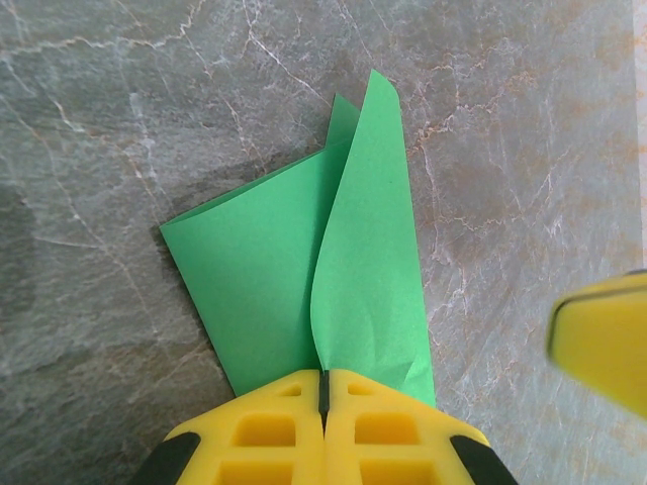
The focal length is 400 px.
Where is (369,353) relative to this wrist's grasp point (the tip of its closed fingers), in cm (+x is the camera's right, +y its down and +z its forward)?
(1.2, -0.7, 0.7)

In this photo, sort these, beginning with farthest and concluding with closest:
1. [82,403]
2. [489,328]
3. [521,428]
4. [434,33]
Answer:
[521,428]
[489,328]
[434,33]
[82,403]

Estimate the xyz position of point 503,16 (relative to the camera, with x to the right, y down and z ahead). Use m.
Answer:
(0.090, -0.110, 0.191)

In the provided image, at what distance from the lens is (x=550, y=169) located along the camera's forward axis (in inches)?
9.33

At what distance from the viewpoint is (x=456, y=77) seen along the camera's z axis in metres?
0.156

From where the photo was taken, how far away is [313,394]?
7.7 cm

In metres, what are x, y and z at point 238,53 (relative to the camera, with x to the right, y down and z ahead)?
(-0.018, -0.041, 0.086)

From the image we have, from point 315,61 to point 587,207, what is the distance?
285 millimetres

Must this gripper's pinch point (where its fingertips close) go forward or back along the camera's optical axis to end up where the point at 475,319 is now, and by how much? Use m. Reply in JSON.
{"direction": "forward", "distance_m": 0.070}

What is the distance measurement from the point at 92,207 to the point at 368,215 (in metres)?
0.060

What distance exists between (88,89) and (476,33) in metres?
0.162

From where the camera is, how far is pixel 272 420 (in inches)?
2.76

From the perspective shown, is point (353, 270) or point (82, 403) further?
point (353, 270)

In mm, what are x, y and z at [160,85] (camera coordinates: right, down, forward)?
(-30, -30, 74)

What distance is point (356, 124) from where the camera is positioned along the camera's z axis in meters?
0.111

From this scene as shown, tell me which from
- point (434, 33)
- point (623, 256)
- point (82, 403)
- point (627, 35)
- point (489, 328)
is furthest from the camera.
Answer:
point (627, 35)

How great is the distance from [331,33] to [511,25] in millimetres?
140

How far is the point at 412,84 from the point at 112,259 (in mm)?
110

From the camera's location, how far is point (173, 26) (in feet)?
0.250

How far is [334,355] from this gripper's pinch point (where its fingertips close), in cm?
0.9

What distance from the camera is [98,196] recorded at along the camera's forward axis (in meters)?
0.066

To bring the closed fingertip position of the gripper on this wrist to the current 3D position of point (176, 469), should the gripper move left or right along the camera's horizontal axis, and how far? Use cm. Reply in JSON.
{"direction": "left", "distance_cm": 2.1}

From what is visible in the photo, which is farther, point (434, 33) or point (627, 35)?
point (627, 35)

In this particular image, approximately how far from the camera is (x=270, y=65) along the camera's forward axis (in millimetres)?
92

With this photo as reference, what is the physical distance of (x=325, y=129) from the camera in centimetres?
10.4

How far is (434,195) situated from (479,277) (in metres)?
0.048

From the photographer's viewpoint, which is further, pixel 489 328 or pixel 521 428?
pixel 521 428
